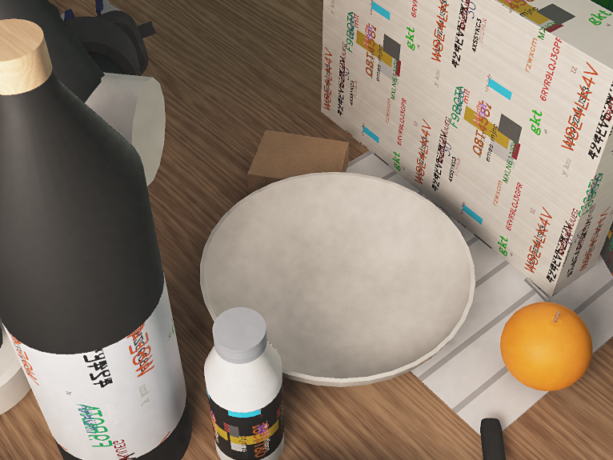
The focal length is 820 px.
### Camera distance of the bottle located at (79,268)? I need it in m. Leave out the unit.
0.371

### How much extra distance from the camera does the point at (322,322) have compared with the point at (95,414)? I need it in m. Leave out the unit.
0.159

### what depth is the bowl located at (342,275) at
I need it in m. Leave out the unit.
0.646

